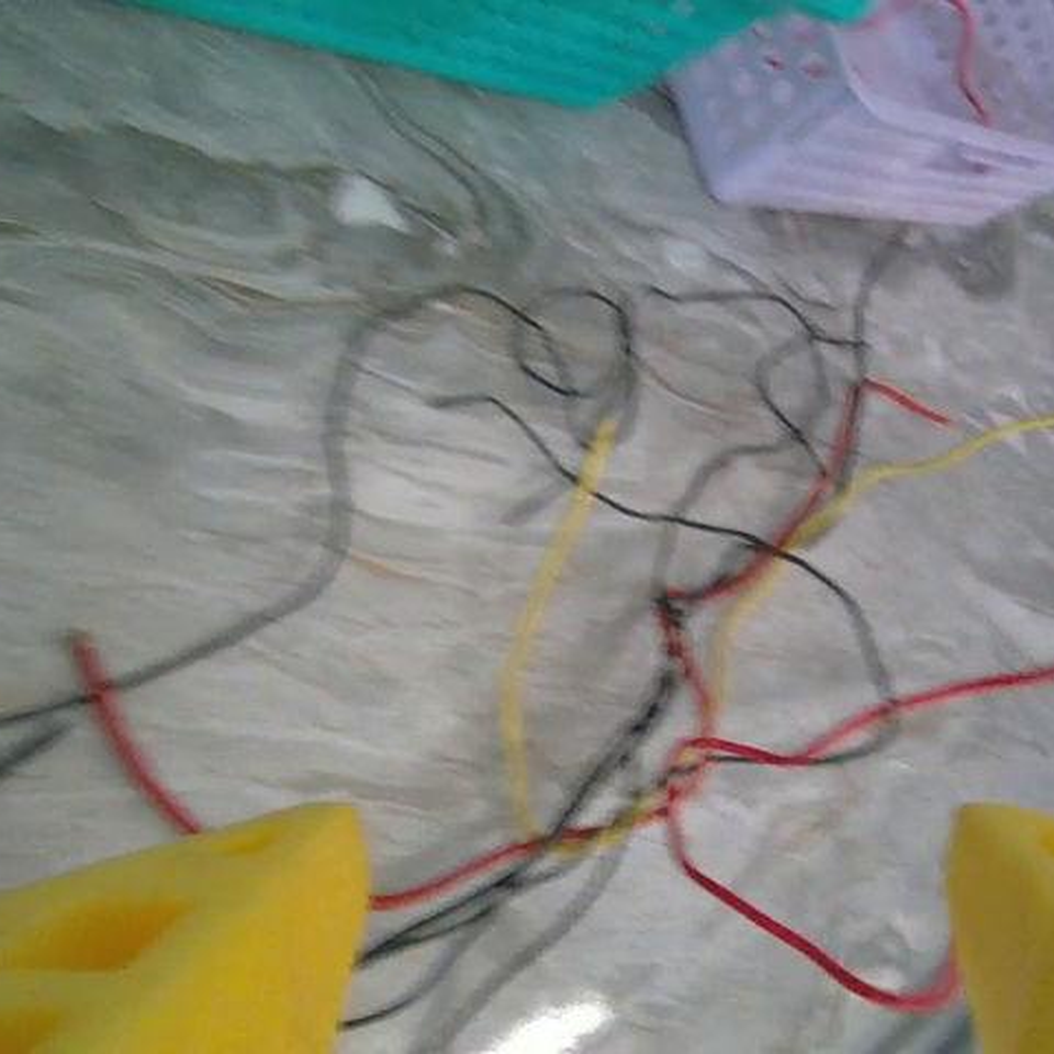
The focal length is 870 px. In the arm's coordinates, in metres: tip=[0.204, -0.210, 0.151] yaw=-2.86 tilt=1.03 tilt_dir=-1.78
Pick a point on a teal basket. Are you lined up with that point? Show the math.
Teal basket: pixel (576, 53)
Spot straight below the gripper: (278, 873)
Gap right in the picture ≈ 0.038 m
Gap up in the picture ≈ 0.248 m
Picture right, in the arm's axes = (cos(yaw), sin(yaw)) = (cos(-2.86), sin(-2.86)) = (-0.961, -0.278)
Picture up, in the arm's axes = (-sin(yaw), cos(yaw)) = (0.278, -0.961)
Move = gap right × picture right + gap up × picture up = 0.038 × (-0.961, -0.278) + 0.248 × (0.278, -0.961) = (0.032, -0.249) m
New position = tip + move = (0.204, -0.210) + (0.032, -0.249) = (0.236, -0.459) m
Distance to move = √(0.032² + (-0.249)²) = 0.251 m
Lined up (within 0.02 m)? 0.251 ≥ 0.02, so no
